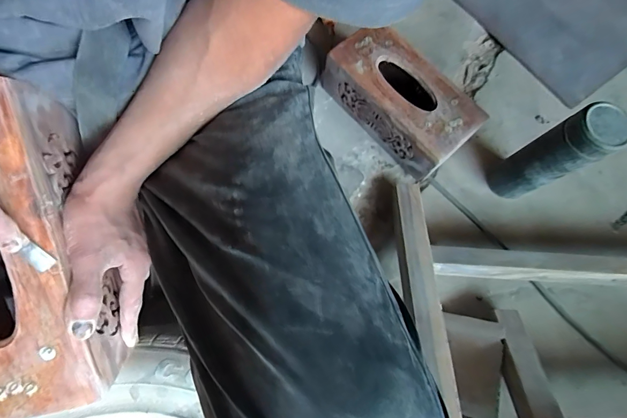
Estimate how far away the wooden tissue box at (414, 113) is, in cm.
64.7
